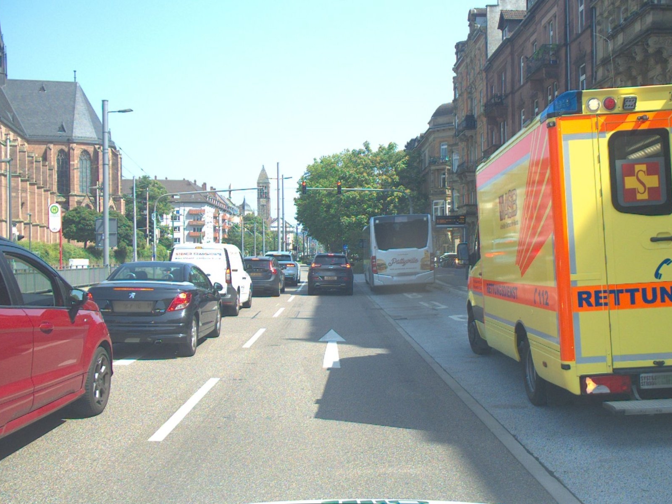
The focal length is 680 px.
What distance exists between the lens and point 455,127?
68.5 m

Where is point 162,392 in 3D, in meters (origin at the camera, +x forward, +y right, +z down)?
(7.56, -1.93, 1.48)

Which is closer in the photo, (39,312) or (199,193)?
(39,312)

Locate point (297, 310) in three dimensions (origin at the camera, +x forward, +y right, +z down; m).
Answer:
(19.50, -1.09, 1.61)

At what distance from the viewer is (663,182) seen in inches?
217

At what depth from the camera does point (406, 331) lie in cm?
1395

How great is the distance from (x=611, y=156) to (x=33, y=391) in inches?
297

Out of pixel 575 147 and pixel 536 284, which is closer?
pixel 575 147

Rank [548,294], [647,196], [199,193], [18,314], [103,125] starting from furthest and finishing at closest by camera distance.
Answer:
[199,193] > [103,125] > [548,294] > [647,196] > [18,314]

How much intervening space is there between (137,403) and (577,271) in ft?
14.6

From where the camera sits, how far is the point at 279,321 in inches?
635

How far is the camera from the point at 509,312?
7661mm

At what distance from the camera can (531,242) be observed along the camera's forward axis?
6374 mm

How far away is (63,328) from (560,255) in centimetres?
412

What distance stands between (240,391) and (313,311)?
456 inches

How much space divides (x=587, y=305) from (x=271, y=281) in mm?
20202

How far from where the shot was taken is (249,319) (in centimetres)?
1678

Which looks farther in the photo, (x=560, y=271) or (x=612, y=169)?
(x=612, y=169)

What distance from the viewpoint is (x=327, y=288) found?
2708cm

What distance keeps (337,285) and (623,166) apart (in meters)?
18.9

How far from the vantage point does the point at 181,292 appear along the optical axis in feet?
33.0

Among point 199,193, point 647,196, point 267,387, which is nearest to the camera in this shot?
point 647,196

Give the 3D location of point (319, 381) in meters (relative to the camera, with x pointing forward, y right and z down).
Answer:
(8.38, -0.20, 1.52)
